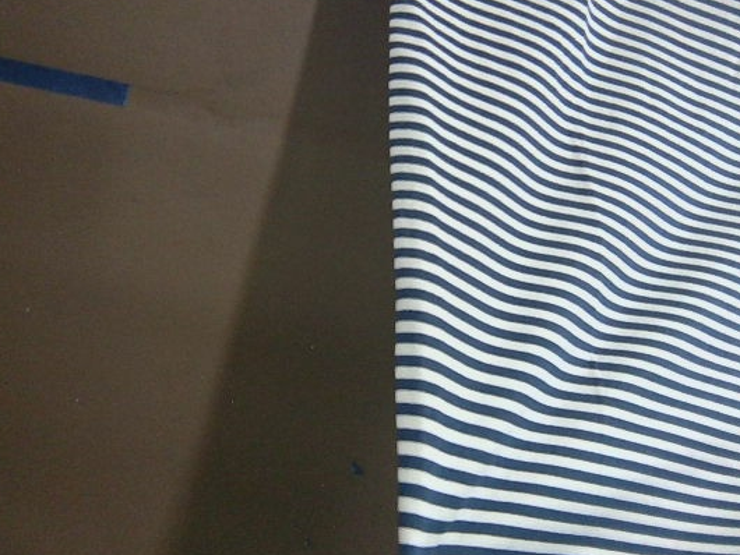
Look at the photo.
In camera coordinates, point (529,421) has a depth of 22.4 centimeters.
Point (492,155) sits 24.9 centimeters from the camera.
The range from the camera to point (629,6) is 30.9 centimeters.
